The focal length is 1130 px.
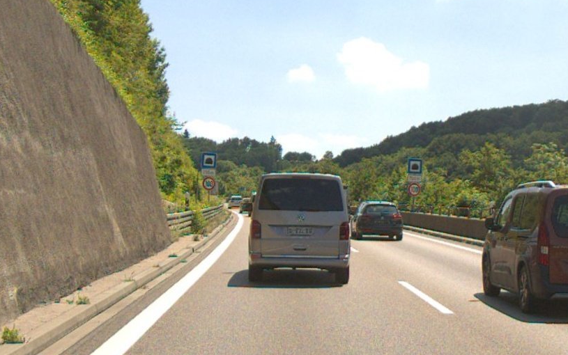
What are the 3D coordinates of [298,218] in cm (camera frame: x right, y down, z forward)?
(26, 67, 1953)

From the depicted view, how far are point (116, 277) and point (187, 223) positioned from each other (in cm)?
1986

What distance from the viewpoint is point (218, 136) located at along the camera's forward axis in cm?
6394

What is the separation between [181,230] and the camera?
3591 cm

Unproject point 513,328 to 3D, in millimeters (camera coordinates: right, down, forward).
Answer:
(2802, 1766, 13672)

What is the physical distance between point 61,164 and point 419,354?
8.50m

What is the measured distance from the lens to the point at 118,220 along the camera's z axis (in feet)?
73.9

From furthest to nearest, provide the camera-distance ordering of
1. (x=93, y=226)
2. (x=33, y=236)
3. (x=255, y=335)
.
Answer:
(x=93, y=226) > (x=33, y=236) > (x=255, y=335)

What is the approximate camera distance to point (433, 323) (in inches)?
551

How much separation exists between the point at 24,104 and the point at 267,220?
17.2 ft

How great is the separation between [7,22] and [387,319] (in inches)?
267

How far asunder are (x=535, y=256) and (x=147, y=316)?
5268 mm

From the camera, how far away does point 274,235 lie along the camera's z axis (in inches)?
769

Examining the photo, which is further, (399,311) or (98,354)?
(399,311)

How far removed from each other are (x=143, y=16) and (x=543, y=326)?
6193cm

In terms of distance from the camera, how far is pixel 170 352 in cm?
1102

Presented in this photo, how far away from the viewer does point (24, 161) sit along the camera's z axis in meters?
14.9

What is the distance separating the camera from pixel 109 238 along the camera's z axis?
20.7 meters

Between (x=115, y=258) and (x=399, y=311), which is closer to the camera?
(x=399, y=311)

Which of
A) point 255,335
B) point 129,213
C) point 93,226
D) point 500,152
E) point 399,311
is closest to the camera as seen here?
point 255,335

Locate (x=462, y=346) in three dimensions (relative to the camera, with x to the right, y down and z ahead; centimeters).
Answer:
(188, 170, 1179)

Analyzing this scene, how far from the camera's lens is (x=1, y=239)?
12.9m

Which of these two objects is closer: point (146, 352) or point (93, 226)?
point (146, 352)
